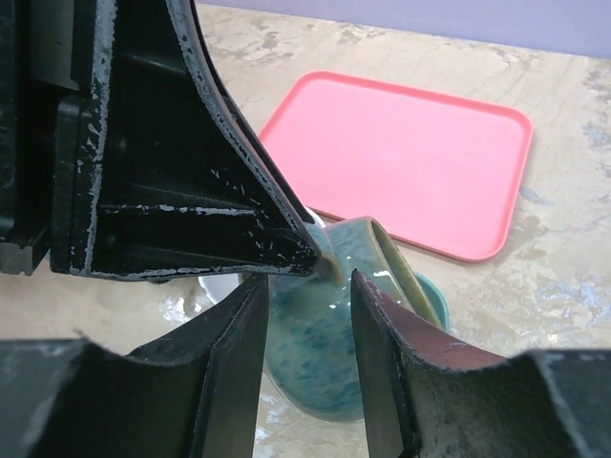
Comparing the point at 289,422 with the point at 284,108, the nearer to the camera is the point at 289,422.
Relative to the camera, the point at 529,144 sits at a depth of 0.416m.
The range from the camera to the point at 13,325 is 0.388m.
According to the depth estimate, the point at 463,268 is 0.363m from the camera.
